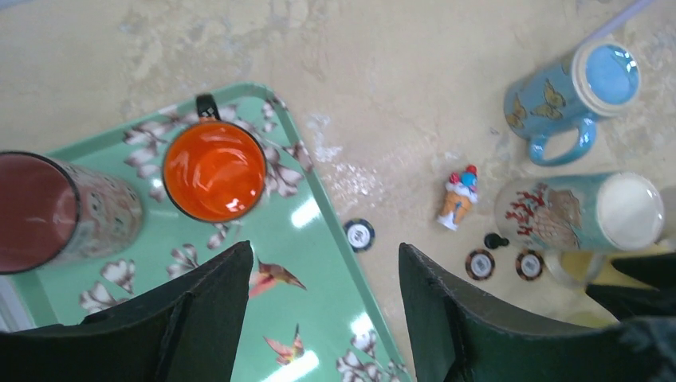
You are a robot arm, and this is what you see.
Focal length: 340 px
Operator: Down or up in the picture: which way must the green tray seen at (335, 239) go to end up at the upright orange mug seen at (214, 169)?
Options: up | down
Robot: up
Operator: Does the upright orange mug seen at (214, 169) measure less than 5 cm in width?
Options: No | Yes
Robot: No
Operator: If the robot picked up the green tray seen at (335, 239), would it need to carry it left or right to reach the upright orange mug seen at (214, 169)?
Options: left | right
Robot: left
Operator: To put the coral-patterned mug seen at (574, 208) where the upright orange mug seen at (214, 169) is, should it go right or left in the photo?
Options: right | left
Robot: left
